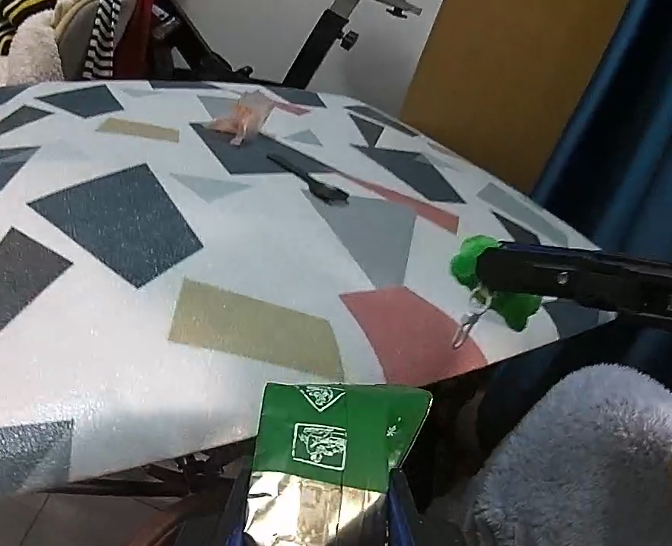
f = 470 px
Operator: Based on this photo, what's the distance between the table near column 34, row 342 and the foil wrapper near column 323, row 517 in inches?
Robot: 6.3 in.
Operator: Compute the depth of the point at column 448, row 186 in camera coordinates. [inches]
Robot: 20.5 in.
Operator: Between the foil wrapper near column 323, row 517 and the table near column 34, row 342, which is at greater depth?
Robot: The table.
